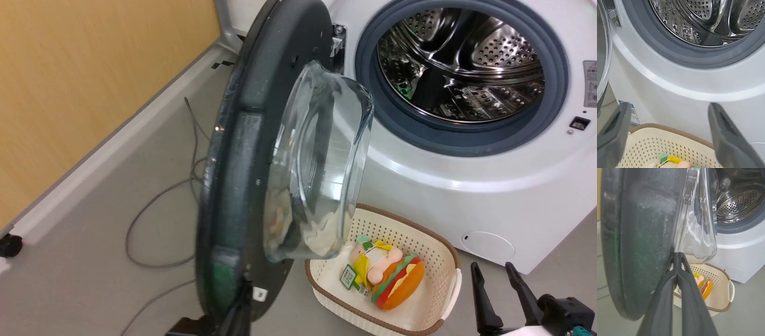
camera to the spot at pixel (644, 62) distance pls
Report lengths in cm. Leave out the unit.

52.5

camera to the spot at pixel (718, 19) distance pls
Report lengths in cm. Leave out the unit.

76.3

camera to the spot at pixel (698, 162) distance pls
Report lengths in cm. Leave out the unit.

52.5

camera to the spot at pixel (665, 120) distance pls
Report lengths in cm. Leave out the unit.

60.6

camera to the spot at pixel (689, 21) distance pls
Report lengths in cm. Leave out the unit.

79.5

camera to the spot at pixel (648, 67) distance pls
Report lengths in cm. Leave out the unit.

52.8

The spot at pixel (646, 120) is how far from the camera? Report lengths in cm. Leave out the unit.

65.6

